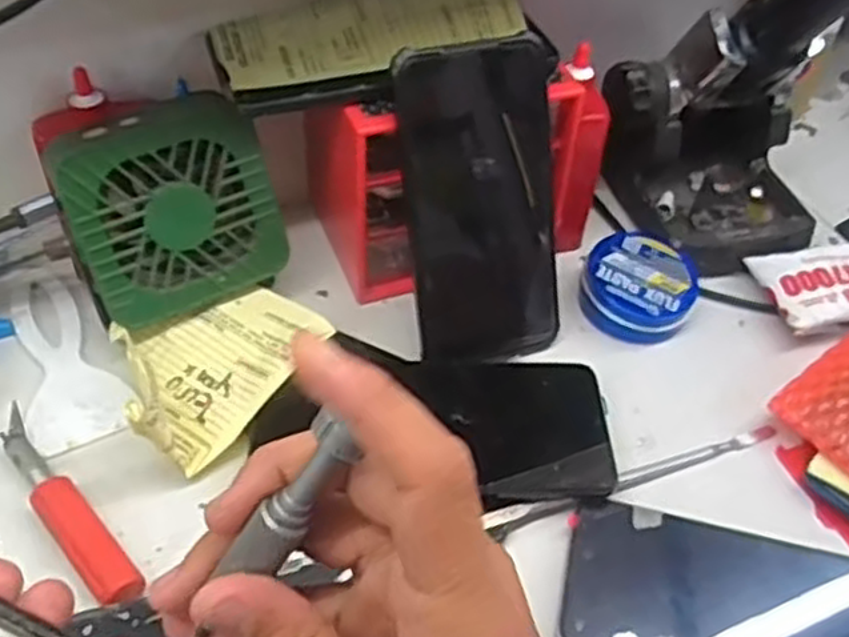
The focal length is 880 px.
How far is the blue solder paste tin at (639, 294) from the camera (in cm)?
50.1
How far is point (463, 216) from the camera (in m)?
0.432
